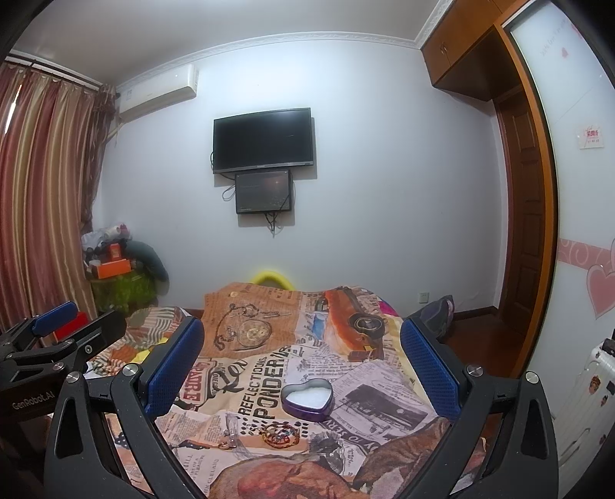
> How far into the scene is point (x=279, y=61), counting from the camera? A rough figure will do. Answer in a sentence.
It's about 1.4 m away.
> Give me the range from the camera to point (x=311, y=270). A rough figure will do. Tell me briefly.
Looks like 1.7 m.
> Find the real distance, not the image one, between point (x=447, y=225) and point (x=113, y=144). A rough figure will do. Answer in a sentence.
The distance is about 3.1 m.
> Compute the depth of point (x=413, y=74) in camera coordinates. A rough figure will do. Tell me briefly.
Close to 1.4 m.
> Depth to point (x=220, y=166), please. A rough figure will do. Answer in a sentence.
The camera is 1.5 m from point (x=220, y=166).
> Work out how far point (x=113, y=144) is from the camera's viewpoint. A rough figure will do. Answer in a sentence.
I'd estimate 1.6 m.
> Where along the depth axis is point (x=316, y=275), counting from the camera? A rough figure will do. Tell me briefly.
Approximately 1.7 m.
